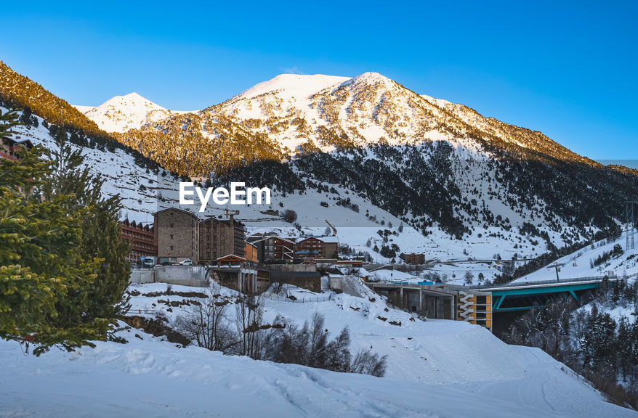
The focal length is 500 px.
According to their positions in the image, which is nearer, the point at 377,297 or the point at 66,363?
the point at 66,363

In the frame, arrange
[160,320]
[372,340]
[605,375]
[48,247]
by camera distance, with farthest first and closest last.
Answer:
[605,375], [372,340], [160,320], [48,247]

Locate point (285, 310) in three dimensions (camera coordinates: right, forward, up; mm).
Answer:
(-3597, 52222, -10555)

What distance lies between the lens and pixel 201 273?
55.5m

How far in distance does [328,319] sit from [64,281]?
151 ft

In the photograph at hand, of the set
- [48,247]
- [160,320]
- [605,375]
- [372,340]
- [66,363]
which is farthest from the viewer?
[605,375]

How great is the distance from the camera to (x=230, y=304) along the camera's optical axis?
4600 centimetres

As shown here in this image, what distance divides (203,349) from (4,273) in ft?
64.6

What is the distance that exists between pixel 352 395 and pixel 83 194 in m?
14.3

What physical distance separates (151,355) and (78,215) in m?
12.9

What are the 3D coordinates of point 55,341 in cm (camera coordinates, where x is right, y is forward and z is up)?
(-457, 852, -230)

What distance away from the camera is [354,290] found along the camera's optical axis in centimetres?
7399

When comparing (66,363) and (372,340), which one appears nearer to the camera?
(66,363)

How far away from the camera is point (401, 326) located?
56.4m

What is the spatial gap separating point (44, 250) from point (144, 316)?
27.4m

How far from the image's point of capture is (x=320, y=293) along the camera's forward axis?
70.2 meters

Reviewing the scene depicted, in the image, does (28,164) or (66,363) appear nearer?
(28,164)

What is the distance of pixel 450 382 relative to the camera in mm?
42918

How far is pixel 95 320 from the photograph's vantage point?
33.2 feet

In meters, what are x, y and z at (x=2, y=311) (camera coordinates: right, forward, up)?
(-4.75, 7.32, -1.54)

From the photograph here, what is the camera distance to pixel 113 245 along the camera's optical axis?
21865 mm

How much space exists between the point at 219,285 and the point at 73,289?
1356 inches

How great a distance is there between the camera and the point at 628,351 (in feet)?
252
